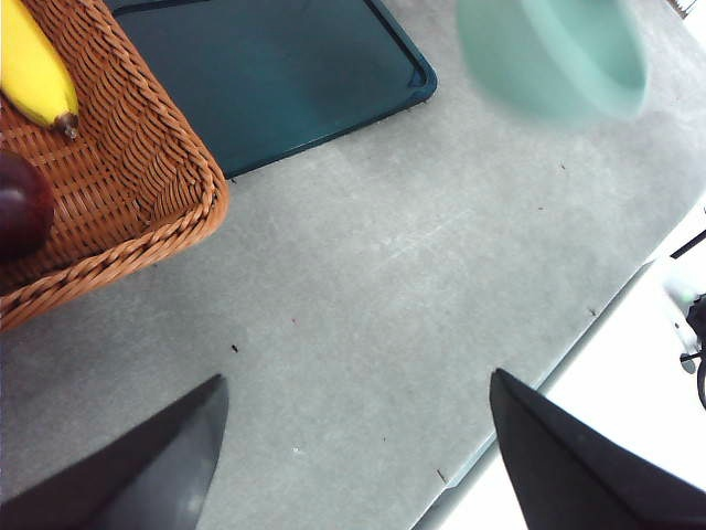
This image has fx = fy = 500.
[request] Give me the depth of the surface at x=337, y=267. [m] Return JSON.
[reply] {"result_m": 0.366}
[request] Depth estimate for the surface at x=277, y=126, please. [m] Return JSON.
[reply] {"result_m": 0.389}
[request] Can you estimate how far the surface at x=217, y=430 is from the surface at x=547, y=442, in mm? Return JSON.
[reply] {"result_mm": 70}
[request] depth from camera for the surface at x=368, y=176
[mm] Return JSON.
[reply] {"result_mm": 413}
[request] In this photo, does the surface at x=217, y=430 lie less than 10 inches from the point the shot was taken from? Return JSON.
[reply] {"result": true}
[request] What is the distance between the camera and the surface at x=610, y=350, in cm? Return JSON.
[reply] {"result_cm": 44.3}
